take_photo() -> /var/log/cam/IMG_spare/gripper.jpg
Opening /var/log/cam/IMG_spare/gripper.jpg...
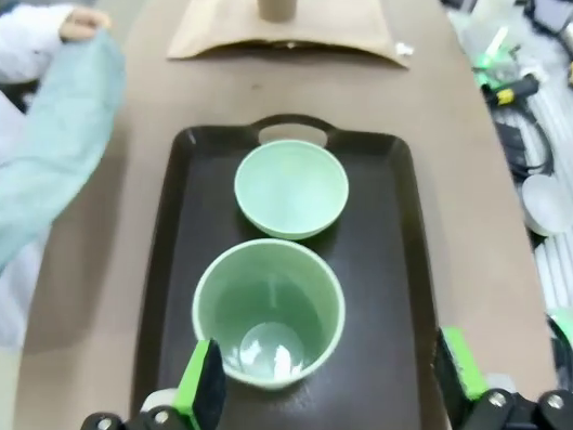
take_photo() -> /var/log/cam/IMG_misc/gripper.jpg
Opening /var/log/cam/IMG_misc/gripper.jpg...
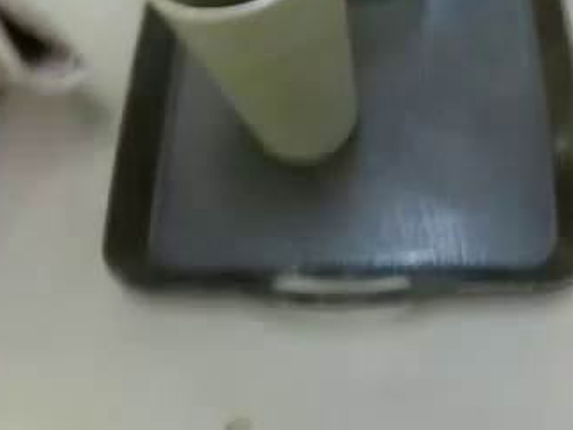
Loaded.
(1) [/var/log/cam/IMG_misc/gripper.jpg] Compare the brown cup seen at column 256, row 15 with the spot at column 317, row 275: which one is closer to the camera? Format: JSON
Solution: {"answer": "brown cup seen at column 256, row 15"}
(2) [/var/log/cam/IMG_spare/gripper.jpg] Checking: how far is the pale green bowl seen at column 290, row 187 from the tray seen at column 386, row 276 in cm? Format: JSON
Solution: {"answer_cm": 14.0}
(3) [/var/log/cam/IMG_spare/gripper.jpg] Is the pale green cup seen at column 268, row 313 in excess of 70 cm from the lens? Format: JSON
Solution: {"answer": false}
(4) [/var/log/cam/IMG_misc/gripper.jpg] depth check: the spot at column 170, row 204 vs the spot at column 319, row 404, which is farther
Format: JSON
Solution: {"answer": "spot at column 170, row 204"}
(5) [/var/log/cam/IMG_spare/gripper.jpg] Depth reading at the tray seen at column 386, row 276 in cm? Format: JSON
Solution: {"answer_cm": 40.3}
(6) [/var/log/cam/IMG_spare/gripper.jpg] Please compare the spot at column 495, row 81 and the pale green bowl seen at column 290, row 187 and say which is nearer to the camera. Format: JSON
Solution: {"answer": "pale green bowl seen at column 290, row 187"}
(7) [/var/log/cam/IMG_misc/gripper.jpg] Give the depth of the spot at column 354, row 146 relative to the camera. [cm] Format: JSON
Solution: {"answer_cm": 39.5}
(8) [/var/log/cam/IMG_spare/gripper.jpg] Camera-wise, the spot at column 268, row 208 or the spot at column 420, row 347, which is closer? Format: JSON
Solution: {"answer": "spot at column 420, row 347"}
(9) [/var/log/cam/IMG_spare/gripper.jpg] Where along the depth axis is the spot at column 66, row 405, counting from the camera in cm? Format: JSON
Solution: {"answer_cm": 32.1}
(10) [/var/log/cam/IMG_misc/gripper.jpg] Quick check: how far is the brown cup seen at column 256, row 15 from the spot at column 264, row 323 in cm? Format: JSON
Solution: {"answer_cm": 18.5}
